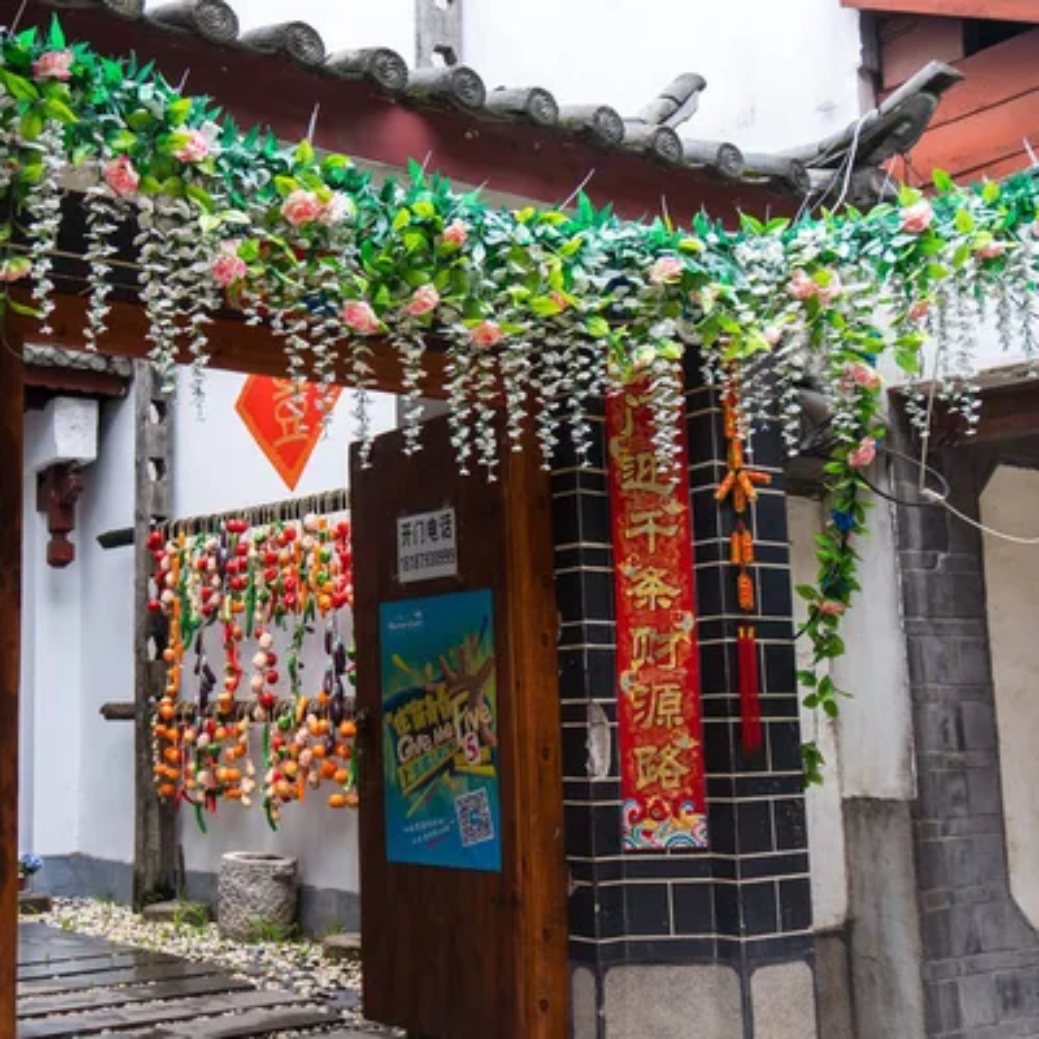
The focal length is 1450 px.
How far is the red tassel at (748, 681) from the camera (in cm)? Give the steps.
Edges: (745, 624), (752, 751)
True size ≈ 34.9 cm
Apparent size = √((752 - 745)² + (751 - 624)²) = 127 px
Distance from the camera = focal length · true size / apparent size = 1450 · 34.9 / 127 = 398.5 cm
